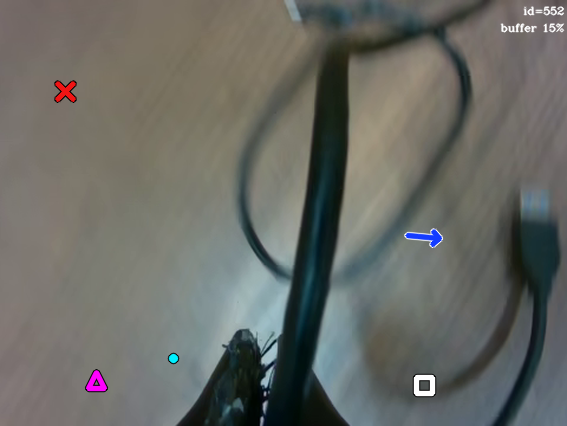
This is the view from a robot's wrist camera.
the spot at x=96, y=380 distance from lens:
219 mm.
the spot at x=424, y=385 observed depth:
176 mm.
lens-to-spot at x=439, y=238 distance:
189 mm.
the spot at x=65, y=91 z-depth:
277 mm.
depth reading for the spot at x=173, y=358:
210 mm.
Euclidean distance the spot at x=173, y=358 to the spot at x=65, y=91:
208 mm.
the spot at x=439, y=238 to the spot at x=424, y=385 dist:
68 mm.
